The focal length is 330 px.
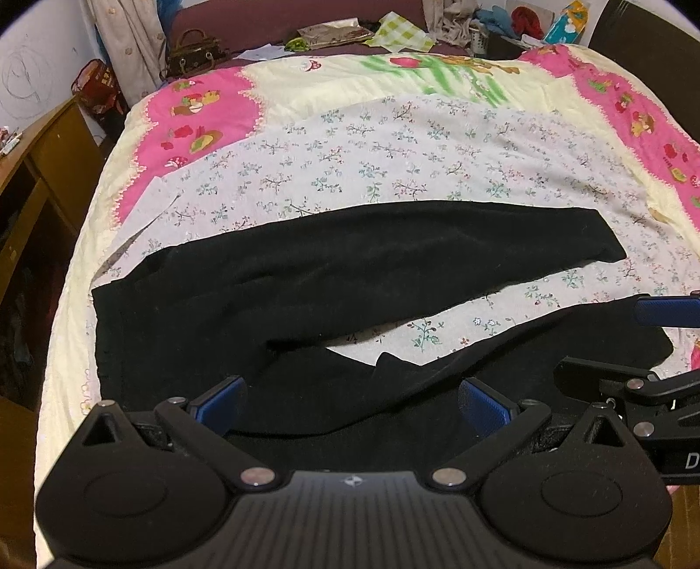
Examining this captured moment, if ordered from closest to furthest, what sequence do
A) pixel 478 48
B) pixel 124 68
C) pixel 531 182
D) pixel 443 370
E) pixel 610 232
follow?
pixel 443 370, pixel 610 232, pixel 531 182, pixel 124 68, pixel 478 48

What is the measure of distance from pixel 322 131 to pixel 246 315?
1.323ft

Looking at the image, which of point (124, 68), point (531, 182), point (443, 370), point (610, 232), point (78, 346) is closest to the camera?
point (443, 370)

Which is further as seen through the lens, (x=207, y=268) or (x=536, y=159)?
(x=536, y=159)

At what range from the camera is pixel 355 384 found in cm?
30.9

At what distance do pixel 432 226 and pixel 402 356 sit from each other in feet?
0.64

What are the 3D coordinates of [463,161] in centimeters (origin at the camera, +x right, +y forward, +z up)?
(20.0, 52.9, 25.5)

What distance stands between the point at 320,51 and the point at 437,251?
4.996 feet

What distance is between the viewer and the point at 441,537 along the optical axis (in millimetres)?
42

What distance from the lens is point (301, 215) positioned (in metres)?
0.46

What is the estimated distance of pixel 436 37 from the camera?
1496 mm

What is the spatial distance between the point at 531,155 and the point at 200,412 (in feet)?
2.25

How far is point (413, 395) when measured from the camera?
30.1cm

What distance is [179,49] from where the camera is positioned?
1.21 meters

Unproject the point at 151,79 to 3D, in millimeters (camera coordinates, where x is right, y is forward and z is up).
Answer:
(-1191, 1302, 1315)

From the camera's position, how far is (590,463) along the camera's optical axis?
5.3 cm

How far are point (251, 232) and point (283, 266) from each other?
0.257ft

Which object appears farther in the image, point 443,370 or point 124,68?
point 124,68

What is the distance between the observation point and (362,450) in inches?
11.21

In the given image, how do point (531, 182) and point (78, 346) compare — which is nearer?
point (78, 346)

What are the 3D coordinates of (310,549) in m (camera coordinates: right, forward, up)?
(-0.007, 0.040, -0.039)

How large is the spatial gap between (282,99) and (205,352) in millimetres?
575

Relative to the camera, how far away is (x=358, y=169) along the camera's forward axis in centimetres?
50.2
